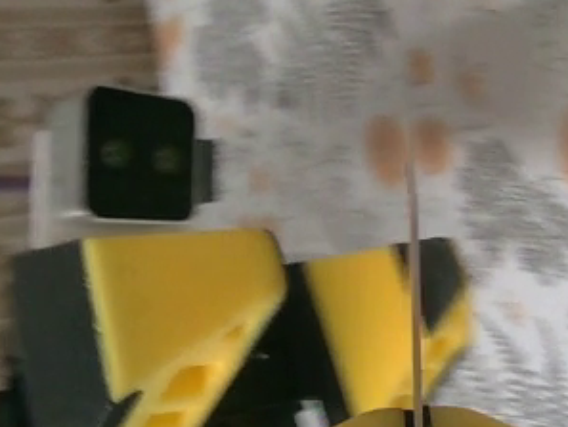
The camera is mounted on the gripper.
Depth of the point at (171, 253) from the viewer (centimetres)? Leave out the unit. 16
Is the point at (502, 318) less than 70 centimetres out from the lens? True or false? true
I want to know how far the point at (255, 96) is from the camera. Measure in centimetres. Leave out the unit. 54
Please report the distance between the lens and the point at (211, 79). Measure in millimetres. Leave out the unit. 612
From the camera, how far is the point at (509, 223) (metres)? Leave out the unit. 0.32
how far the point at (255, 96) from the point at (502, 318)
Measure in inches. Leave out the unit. 11
